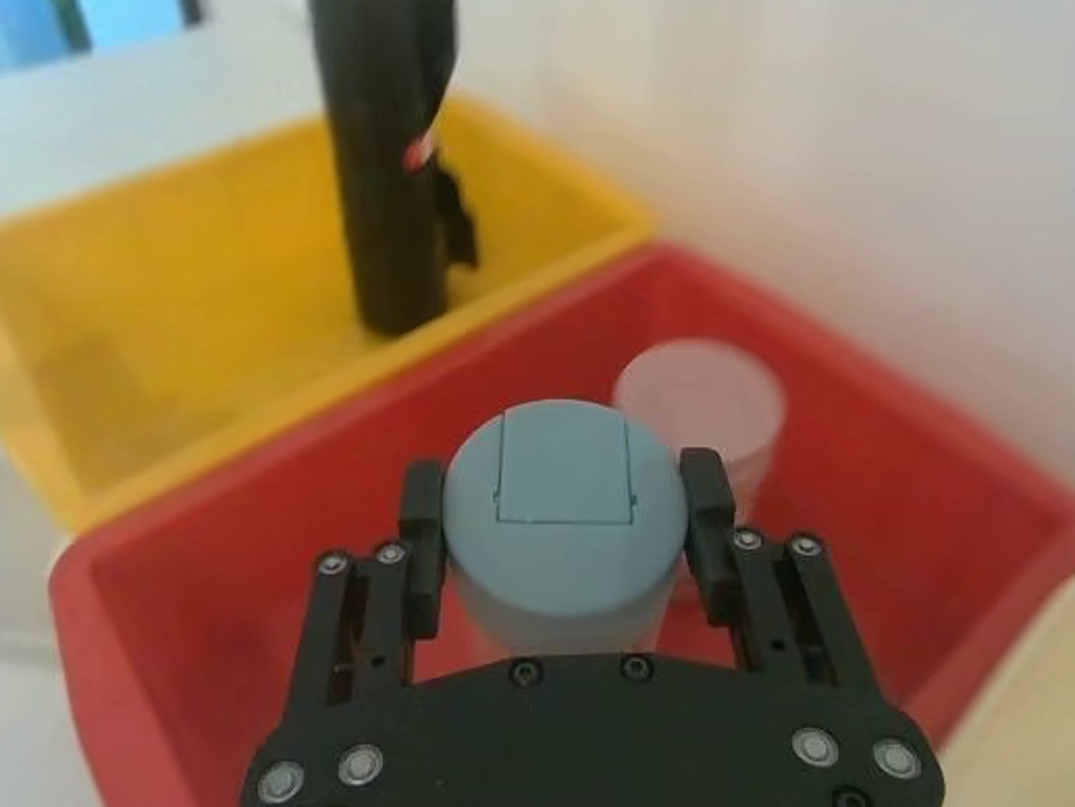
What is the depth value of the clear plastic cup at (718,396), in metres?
Roughly 0.240 m.

